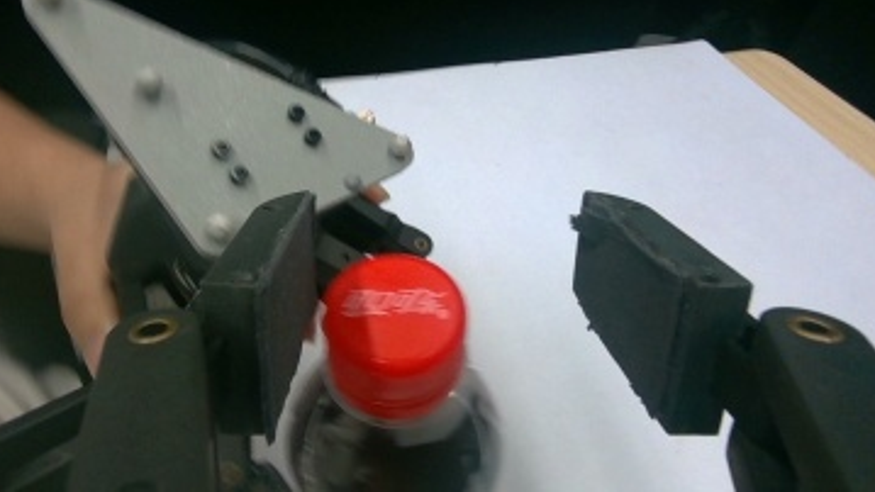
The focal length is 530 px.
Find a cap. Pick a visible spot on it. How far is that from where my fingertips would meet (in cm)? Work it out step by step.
Where the fingertips would meet: at (440, 239), depth ≈ 11.2 cm
Cap: at (393, 330), depth ≈ 11.7 cm
Forward = object depth - fingertip depth = 11.7 - 11.2 = 0.5 cm
Right of the fingertips ≈ -1.0 cm
Down from the fingertips ≈ 2.0 cm
Distance = √(forward² + right² + down²) = √(0.5² + (-1.0)² + 2.0²) = 2.3 cm
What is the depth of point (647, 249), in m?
0.08
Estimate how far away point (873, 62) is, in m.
1.16
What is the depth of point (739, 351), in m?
0.07
